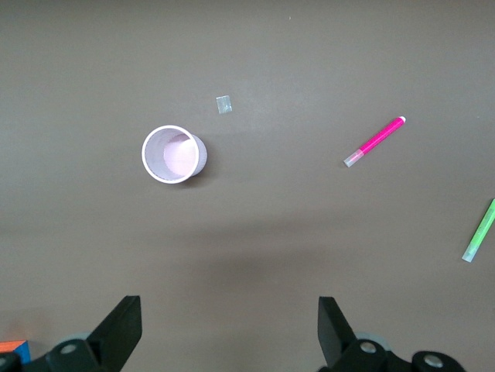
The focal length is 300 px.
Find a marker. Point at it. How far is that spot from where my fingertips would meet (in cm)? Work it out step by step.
Where the fingertips would meet: at (231, 302), depth ≈ 16.4 cm
Marker: at (374, 142), depth ≈ 54.2 cm
Forward = object depth − fingertip depth = 54.2 − 16.4 = 37.8 cm
Right of the fingertips ≈ 23.7 cm
Down from the fingertips ≈ -14.6 cm
Straight-line distance = √(forward² + right² + down²) = √(37.8² + 23.7² + (-14.6)²) = 46.9 cm
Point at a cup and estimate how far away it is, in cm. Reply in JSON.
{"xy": [173, 155], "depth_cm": 55.7}
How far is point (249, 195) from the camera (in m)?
0.567
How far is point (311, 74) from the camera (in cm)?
53.9
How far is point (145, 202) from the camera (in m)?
0.573
